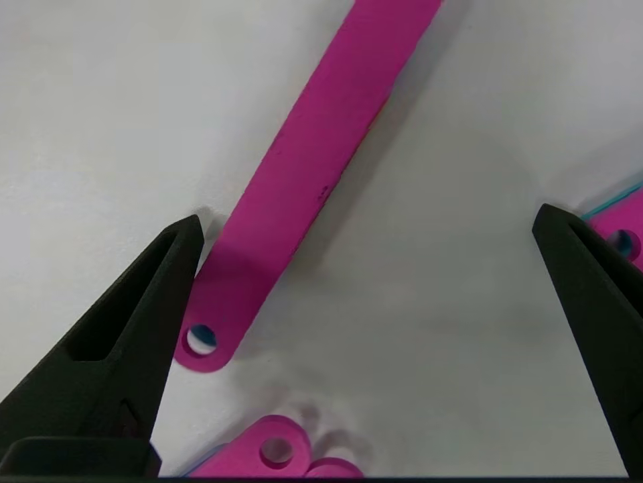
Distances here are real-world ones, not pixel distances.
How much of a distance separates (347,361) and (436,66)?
0.086 meters

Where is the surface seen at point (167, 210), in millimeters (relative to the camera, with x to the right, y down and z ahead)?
(-44, -9, 127)

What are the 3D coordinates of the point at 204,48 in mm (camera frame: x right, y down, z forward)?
(-32, -54, 123)

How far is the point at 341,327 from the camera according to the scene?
12.5cm

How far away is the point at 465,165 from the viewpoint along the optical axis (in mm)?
119

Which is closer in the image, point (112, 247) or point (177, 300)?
point (177, 300)

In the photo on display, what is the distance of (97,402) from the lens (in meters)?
0.071

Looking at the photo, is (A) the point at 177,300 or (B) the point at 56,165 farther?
(B) the point at 56,165

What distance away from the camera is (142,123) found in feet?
0.411

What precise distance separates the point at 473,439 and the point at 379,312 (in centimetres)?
4.7

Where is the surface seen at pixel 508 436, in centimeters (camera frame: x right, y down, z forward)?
(5.4, 5.7, 12.4)

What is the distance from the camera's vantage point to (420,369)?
12.5 centimetres

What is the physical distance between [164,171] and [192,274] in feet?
0.104

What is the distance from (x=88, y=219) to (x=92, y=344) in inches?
2.19

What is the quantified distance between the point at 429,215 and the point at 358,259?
2.3 cm

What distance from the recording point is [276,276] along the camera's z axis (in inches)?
4.61

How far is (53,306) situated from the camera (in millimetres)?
130

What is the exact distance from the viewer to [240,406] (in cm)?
12.8

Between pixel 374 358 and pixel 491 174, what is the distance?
61 millimetres

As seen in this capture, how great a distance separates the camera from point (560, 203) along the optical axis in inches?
4.65
